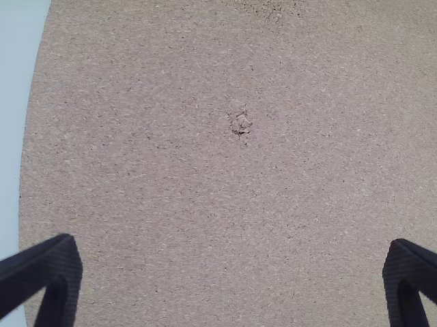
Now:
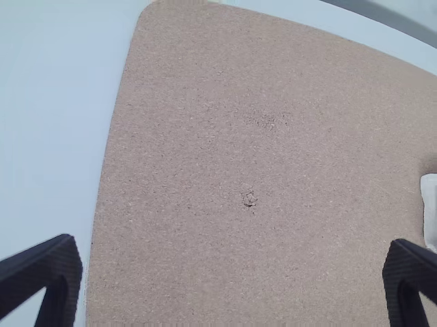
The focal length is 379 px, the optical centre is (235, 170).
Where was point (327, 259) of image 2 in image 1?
[347, 212]
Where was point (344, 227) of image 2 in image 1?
[373, 167]
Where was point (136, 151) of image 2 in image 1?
[75, 59]
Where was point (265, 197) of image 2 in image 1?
[265, 121]
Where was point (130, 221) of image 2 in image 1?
[66, 162]
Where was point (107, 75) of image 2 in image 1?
out of view
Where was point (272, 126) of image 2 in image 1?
[279, 17]
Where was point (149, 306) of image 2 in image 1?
[97, 281]
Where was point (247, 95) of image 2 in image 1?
out of view
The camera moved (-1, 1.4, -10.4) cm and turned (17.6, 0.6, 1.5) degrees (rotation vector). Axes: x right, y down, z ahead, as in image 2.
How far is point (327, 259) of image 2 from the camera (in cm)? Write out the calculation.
In image 1: (347, 212)
Lens distortion: too large to triangulate
Estimated depth ≈ 31.0 cm
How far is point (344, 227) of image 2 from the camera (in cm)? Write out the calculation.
In image 1: (373, 167)
Lens distortion: too large to triangulate
Estimated depth ≈ 32.0 cm
